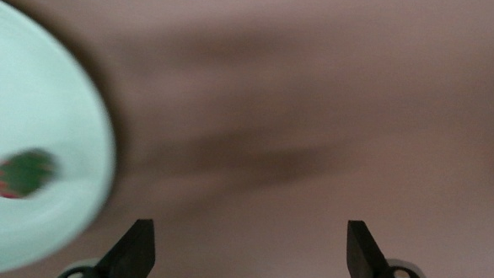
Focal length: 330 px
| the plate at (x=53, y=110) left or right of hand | Left |
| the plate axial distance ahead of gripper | 60 mm |
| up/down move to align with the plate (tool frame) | Up by 52 mm |
